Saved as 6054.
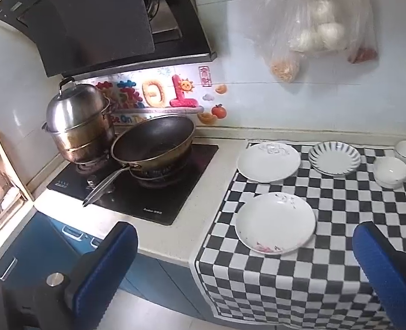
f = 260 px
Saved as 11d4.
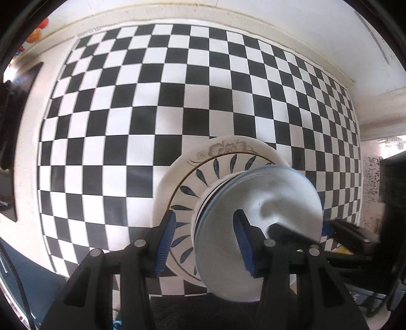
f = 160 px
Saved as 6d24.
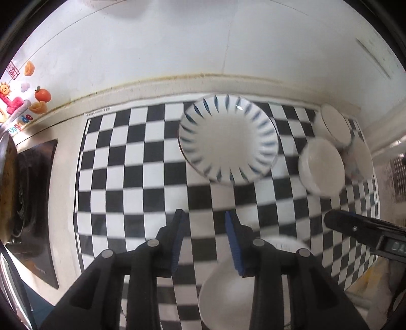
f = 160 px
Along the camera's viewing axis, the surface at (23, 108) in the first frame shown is 93.5 cm out.
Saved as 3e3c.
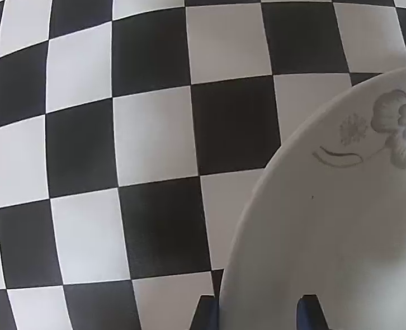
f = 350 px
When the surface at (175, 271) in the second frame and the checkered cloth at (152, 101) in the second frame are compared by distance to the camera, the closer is the surface at (175, 271) in the second frame.
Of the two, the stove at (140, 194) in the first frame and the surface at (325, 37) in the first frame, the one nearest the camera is the surface at (325, 37) in the first frame.
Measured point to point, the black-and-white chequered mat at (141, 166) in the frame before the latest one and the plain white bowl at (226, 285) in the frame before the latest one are 24.6 cm apart.
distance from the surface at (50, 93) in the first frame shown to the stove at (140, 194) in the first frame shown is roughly 68.8 cm
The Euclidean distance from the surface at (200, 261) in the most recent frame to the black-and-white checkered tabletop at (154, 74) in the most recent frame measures 9.5 cm.
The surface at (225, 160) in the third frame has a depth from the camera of 27.4 cm.
